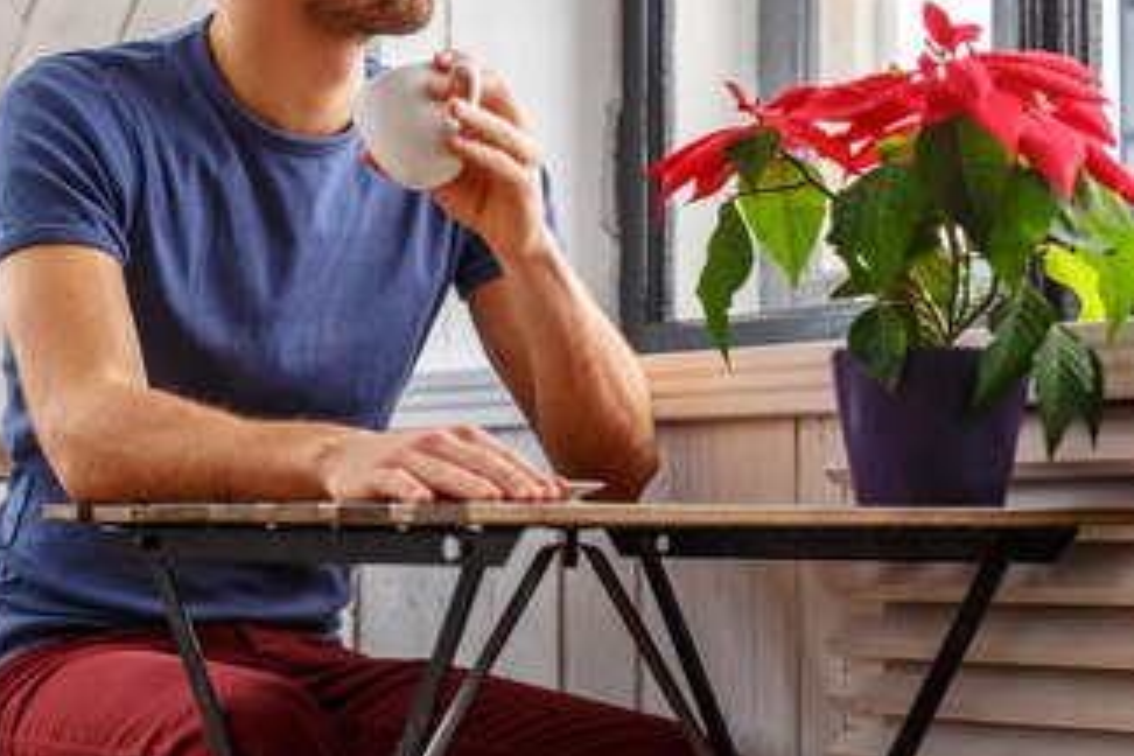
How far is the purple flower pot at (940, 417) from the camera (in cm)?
195.0
